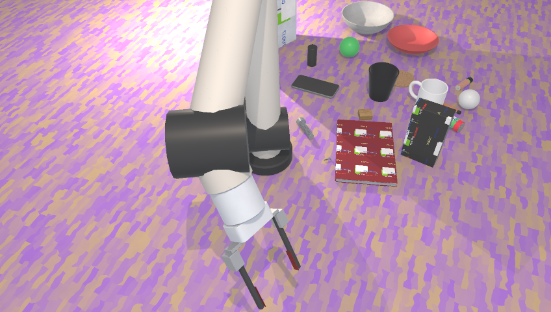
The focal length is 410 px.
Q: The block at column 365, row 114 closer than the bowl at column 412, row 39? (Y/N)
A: Y
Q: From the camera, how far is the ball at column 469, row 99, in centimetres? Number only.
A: 115.9
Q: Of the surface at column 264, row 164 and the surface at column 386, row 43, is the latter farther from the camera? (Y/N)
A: Y
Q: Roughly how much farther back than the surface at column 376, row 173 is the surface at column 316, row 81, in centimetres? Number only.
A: 27.2
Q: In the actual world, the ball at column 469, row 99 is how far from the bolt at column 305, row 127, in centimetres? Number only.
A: 47.2
